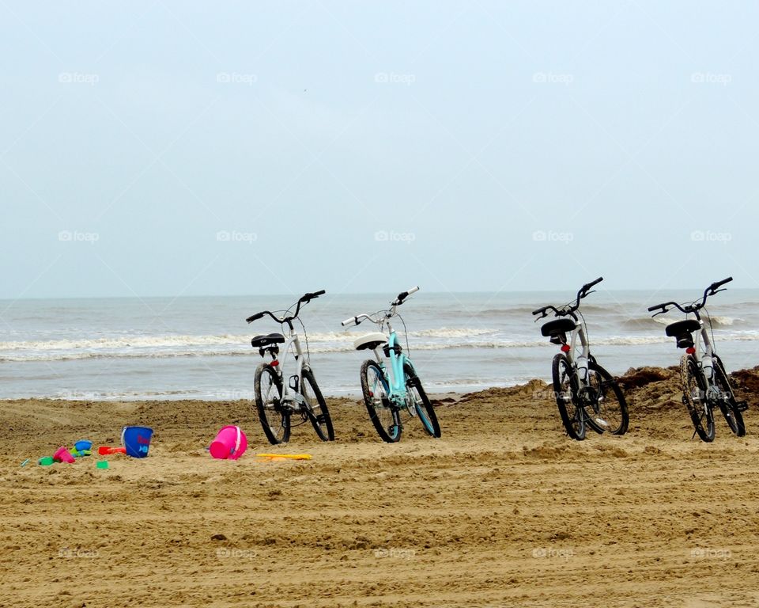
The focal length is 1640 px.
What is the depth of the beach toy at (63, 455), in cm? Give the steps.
Endpoints: (52, 457), (74, 457)
True span ≈ 17.8 cm
Span in the image = 74 - 52 = 22 px
Distance = focal length * true span / span in the image = 1640 * 17.8 / 22 = 1326.9 cm
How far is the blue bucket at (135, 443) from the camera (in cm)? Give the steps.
Endpoints: (137, 425), (137, 458)
True span ≈ 27.4 cm
Span in the image = 458 - 425 = 33 px
Distance = focal length * true span / span in the image = 1640 * 27.4 / 33 = 1361.7 cm
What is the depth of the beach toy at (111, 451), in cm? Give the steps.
Endpoints: (97, 450), (126, 450)
True span ≈ 24.6 cm
Span in the image = 126 - 97 = 29 px
Distance = focal length * true span / span in the image = 1640 * 24.6 / 29 = 1391.2 cm
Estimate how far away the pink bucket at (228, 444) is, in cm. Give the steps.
Endpoints: (209, 445), (247, 445)
True span ≈ 31.6 cm
Span in the image = 247 - 209 = 38 px
Distance = focal length * true span / span in the image = 1640 * 31.6 / 38 = 1363.8 cm
